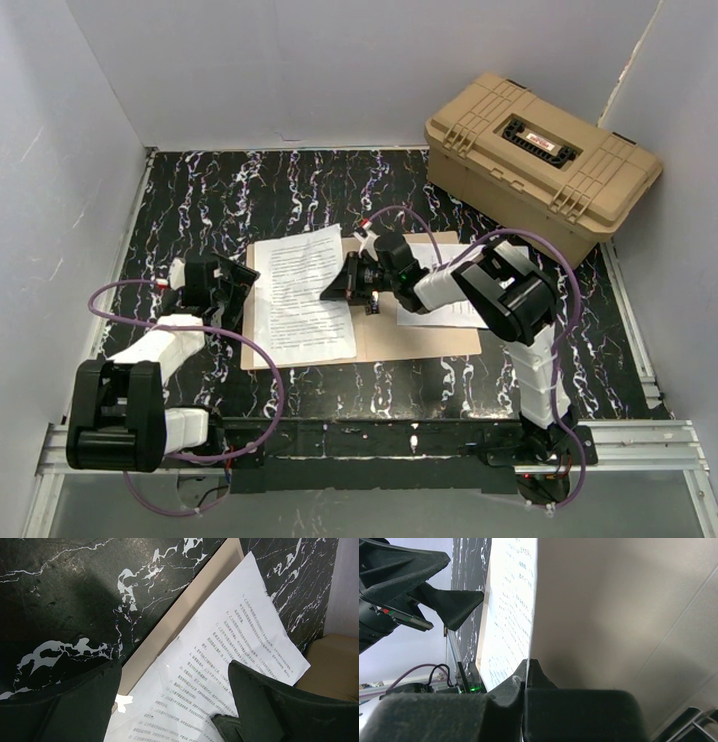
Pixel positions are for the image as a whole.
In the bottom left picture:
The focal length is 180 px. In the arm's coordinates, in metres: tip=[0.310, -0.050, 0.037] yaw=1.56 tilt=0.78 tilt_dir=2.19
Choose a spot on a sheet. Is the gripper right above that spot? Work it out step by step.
Sheet: pixel (220, 645)
Where the gripper would land: (155, 650)
Error right in the image ~ 0.092 m
Error up in the image ~ -0.021 m, ignoring height (the point only appears above the landing spot because of the viewpoint)
Image right, in the arm's axes = (cos(yaw), sin(yaw)) = (cos(1.56), sin(1.56)) = (0.011, 1.000)
Image up, in the arm's axes = (-sin(yaw), cos(yaw)) = (-1.000, 0.011)
Move = error right * image right + error up * image up = 0.092 * (0.011, 1.000) + (-0.021) * (-1.000, 0.011) = (0.022, 0.092) m
New position = tip + move = (0.310, -0.050) + (0.022, 0.092) = (0.332, 0.042) m
Length of the move = sqrt(0.022**2 + 0.092**2) = 0.095 m
Lined up (within 0.02 m)? 0.095 >= 0.02, so no
